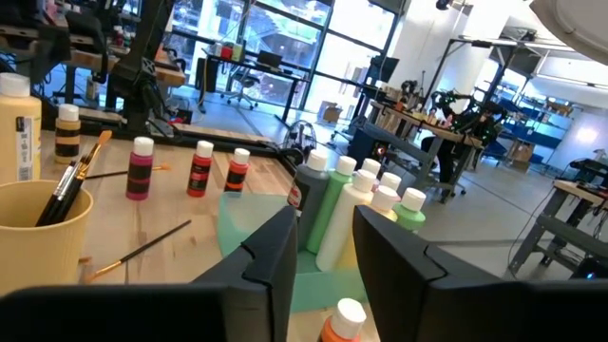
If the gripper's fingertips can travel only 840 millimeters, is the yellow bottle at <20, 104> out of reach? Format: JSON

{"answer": false}

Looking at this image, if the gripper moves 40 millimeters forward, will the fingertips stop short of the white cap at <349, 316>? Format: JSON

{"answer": true}

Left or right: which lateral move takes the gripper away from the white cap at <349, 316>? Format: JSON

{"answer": "left"}

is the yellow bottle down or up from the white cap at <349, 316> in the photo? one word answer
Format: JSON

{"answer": "up"}

